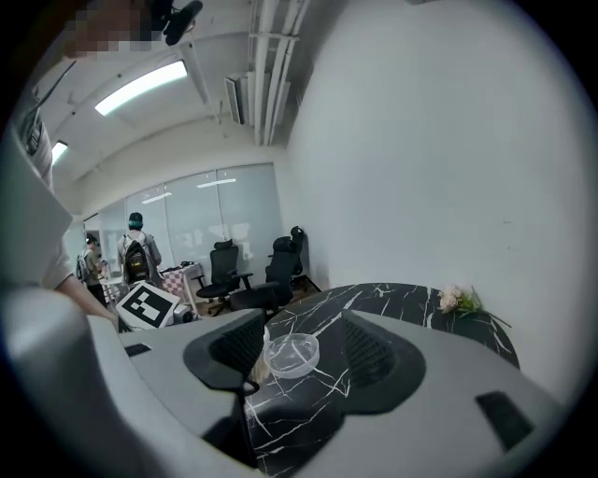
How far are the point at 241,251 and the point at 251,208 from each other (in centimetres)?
83.3

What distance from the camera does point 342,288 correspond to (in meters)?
0.700

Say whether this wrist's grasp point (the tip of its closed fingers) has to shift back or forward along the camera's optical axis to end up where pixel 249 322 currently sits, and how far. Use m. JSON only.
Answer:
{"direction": "back", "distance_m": 0.032}

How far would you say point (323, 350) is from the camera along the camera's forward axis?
0.345 metres

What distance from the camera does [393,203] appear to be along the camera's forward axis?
2.124 ft

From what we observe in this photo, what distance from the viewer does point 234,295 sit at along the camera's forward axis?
1.419 m

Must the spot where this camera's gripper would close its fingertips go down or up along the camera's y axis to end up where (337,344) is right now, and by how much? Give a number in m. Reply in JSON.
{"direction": "down", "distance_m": 0.247}

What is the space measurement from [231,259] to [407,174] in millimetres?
2412

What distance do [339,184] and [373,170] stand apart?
15.76 inches

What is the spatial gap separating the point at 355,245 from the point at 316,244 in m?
0.905

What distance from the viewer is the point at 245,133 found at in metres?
2.377

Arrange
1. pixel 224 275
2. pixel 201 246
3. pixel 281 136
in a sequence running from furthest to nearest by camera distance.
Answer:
pixel 281 136, pixel 201 246, pixel 224 275

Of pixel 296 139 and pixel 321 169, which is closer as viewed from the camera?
pixel 321 169

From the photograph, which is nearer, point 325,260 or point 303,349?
point 303,349

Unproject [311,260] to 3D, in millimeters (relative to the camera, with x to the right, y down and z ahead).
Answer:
(132, 289, 2275)

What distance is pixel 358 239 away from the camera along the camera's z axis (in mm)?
1009

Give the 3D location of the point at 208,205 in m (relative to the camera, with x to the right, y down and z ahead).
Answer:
(-1.775, -0.684, 2.329)

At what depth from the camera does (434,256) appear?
18.55 inches

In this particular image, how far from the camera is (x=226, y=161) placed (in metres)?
2.335

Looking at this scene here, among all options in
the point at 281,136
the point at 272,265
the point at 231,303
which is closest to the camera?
the point at 231,303

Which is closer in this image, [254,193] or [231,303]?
[231,303]

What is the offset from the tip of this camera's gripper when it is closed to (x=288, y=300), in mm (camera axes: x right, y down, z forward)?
(-150, 547, 1294)

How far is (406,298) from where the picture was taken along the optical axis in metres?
0.486

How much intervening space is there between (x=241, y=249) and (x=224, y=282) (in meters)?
0.709

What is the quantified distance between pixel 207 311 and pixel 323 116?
10.030 feet

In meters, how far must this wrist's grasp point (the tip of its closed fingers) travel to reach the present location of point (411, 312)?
0.523

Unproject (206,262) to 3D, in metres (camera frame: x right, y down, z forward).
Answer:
(-1.834, 0.388, 2.349)
